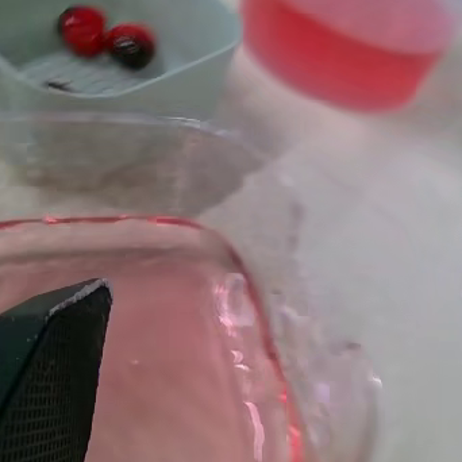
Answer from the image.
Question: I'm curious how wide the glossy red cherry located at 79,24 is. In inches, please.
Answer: 1

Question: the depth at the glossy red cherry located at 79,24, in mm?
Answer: 331

